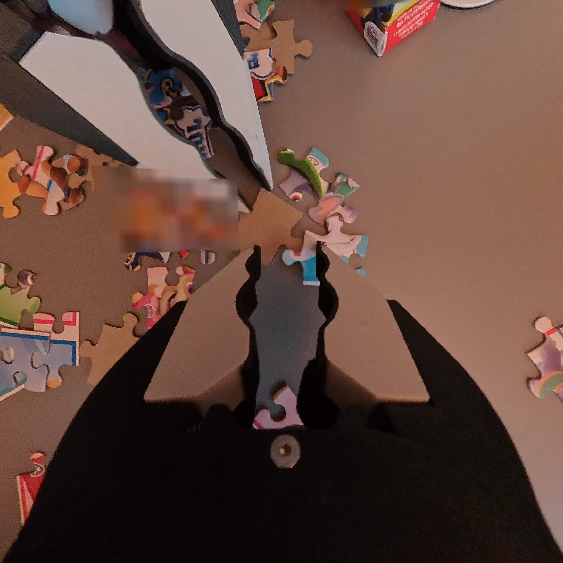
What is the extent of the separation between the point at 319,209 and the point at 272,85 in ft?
0.277

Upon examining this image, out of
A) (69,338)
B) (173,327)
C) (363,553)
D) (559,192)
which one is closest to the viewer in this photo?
(363,553)

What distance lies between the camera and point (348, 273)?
10.7 centimetres

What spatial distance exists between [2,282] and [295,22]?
0.857 feet

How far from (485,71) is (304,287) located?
0.555 ft

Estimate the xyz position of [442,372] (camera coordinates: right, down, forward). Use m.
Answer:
(0.043, 0.024, 0.069)

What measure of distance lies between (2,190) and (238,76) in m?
0.190

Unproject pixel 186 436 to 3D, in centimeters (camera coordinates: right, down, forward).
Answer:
(-1.9, 3.1, 5.3)

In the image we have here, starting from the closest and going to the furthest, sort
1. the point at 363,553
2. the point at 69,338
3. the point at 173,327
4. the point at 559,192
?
the point at 363,553 < the point at 173,327 < the point at 559,192 < the point at 69,338

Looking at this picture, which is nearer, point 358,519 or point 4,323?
point 358,519

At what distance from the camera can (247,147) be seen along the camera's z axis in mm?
130

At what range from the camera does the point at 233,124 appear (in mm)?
120

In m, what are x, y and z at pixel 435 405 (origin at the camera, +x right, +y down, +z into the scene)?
(0.037, 0.029, 0.062)

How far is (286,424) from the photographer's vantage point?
0.533ft

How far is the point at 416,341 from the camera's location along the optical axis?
3.04 inches

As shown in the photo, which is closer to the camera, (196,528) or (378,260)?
(196,528)

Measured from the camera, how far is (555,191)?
5.67 inches

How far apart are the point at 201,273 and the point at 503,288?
183 mm

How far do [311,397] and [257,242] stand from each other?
0.101 meters

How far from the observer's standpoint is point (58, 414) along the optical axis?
0.589ft

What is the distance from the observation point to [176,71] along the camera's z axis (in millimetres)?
163

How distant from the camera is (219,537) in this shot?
1.62 inches

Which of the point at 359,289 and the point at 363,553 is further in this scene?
the point at 359,289
